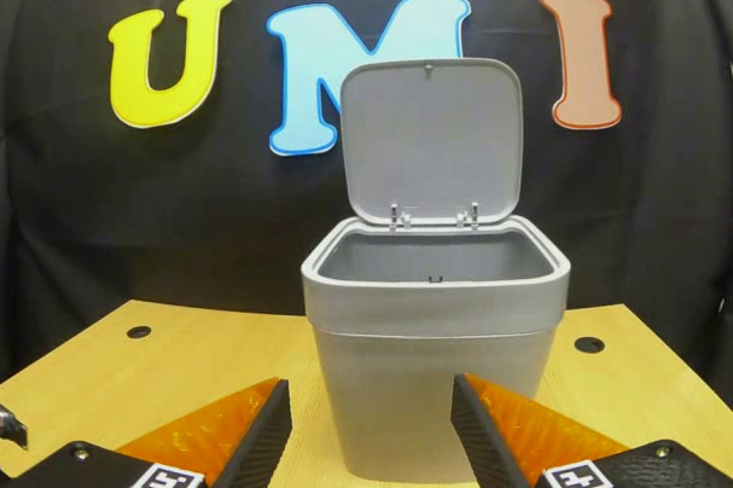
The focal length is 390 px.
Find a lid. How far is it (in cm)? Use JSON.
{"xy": [432, 139], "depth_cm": 38.3}
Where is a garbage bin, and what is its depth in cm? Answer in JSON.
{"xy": [432, 341], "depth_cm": 25.6}
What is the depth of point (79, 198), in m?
0.680
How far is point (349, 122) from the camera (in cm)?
38.8
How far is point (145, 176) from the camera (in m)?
0.662
